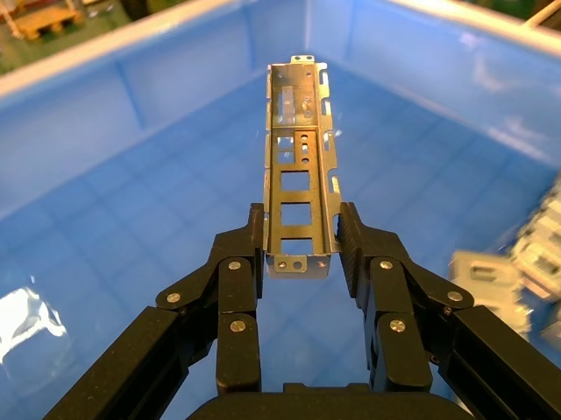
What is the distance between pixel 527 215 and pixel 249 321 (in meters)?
0.251

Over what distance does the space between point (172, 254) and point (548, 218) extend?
25.0 centimetres

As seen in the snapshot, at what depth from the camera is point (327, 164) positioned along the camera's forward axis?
0.567 feet

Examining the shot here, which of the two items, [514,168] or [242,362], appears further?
[514,168]

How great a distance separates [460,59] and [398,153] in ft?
0.287

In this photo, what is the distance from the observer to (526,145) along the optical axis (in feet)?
0.983

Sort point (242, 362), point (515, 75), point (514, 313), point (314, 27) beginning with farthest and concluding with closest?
point (314, 27) → point (515, 75) → point (514, 313) → point (242, 362)

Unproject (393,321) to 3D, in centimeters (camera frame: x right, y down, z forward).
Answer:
(2.8, 2.8, 9.4)

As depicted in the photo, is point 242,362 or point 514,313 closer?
point 242,362

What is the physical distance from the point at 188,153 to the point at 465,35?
238mm

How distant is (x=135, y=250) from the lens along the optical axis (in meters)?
0.266

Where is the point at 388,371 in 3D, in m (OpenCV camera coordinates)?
(0.023, 0.035, 0.081)

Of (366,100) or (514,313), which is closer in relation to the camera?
(514,313)

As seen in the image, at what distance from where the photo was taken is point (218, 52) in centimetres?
34.9

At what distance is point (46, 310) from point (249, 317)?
0.657 feet

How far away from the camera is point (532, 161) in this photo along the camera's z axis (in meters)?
0.300

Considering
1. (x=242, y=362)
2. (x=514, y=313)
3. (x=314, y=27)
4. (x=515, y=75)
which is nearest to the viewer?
(x=242, y=362)

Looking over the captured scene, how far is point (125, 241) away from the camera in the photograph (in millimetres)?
273

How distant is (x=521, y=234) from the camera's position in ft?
0.814

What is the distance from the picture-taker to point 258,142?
338 millimetres

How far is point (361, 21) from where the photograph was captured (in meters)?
0.348

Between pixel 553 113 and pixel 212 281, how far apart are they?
0.932ft

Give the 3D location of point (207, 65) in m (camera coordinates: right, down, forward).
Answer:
(-0.067, -0.132, 0.349)
